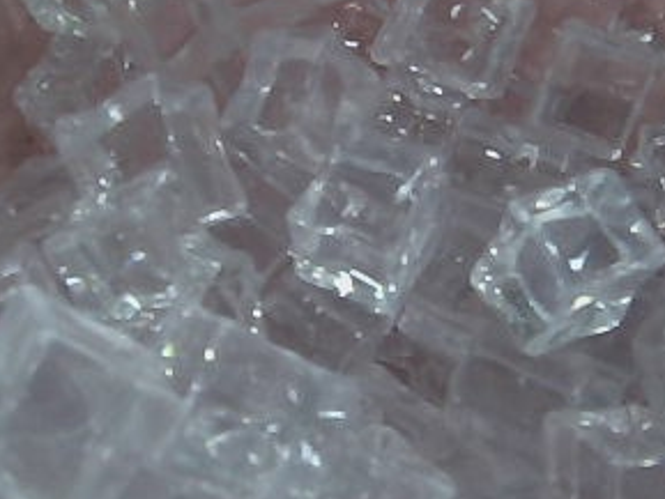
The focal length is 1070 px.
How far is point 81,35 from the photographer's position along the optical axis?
19.0cm

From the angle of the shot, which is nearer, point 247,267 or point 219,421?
point 219,421

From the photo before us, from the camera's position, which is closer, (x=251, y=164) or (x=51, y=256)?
(x=51, y=256)

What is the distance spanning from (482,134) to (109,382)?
0.102m

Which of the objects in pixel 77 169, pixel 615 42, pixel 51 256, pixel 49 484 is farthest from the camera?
pixel 615 42

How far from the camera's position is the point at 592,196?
18.8 centimetres

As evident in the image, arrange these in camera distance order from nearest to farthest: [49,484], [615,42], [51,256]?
[49,484] < [51,256] < [615,42]

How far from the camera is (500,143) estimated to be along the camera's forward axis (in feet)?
0.692

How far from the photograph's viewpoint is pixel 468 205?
0.650 ft

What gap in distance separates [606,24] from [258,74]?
76 mm

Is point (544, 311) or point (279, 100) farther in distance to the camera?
point (279, 100)

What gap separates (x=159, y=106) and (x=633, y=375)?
0.311 feet

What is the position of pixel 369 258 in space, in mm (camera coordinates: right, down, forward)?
(6, 2, 189)

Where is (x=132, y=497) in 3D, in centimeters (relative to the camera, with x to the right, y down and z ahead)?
(-2.5, 3.1, 13.4)

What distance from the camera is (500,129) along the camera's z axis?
0.699 feet

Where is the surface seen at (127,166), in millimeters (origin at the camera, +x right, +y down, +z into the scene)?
(-35, -14, 181)

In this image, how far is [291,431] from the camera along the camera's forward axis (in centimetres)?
14.5

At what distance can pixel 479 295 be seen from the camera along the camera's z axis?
19.3cm

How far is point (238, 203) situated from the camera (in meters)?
0.184

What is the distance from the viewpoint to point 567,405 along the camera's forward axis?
0.184 m

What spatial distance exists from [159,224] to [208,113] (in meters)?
0.029
